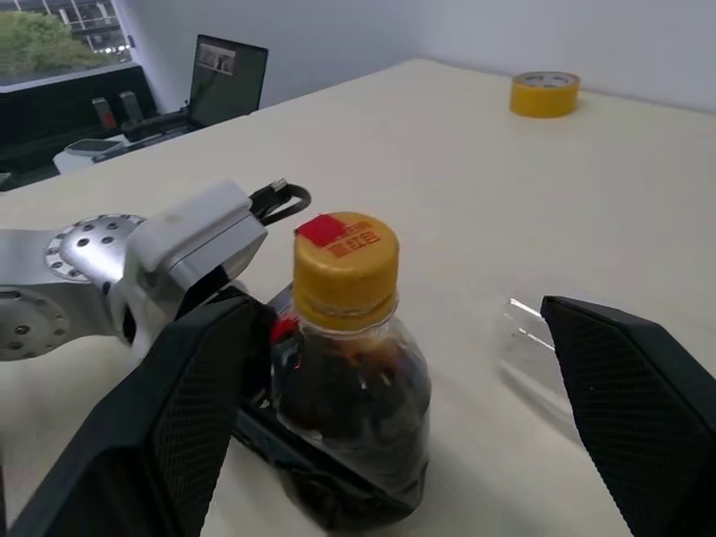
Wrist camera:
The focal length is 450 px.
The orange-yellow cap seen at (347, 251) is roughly 2.7 centimetres across.
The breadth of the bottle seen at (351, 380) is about 5.0 centimetres.
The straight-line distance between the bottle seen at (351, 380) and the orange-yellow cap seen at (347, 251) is 4.1 centimetres.
